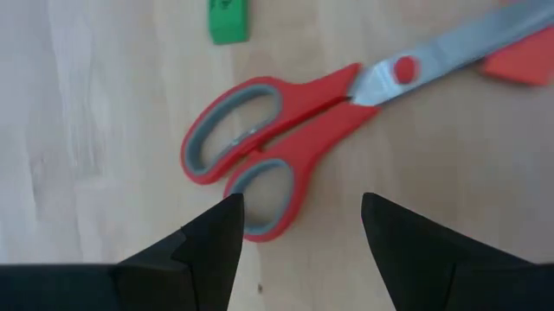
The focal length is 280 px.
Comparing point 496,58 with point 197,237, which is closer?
point 197,237

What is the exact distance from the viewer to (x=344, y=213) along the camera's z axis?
130 millimetres

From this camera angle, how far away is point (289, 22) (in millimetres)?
135

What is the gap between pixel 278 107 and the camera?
13.2cm

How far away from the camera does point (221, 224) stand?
0.258 feet

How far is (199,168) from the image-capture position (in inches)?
6.02

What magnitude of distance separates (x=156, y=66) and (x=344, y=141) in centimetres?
11.9

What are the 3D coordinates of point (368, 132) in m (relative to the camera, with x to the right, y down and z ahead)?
(0.040, -0.011, 0.124)

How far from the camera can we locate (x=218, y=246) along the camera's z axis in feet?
0.248

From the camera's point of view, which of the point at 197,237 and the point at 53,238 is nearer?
the point at 197,237

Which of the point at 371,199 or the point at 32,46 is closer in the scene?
the point at 371,199

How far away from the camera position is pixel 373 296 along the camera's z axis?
0.416 feet

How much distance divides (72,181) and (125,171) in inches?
2.07

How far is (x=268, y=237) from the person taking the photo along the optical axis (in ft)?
0.452

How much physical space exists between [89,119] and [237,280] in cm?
14.5

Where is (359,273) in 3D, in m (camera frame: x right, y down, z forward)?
(0.037, 0.053, 0.129)

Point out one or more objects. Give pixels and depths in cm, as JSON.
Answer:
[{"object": "green eraser", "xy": [228, 20], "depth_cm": 14.0}]

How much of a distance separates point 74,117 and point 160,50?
0.284 ft
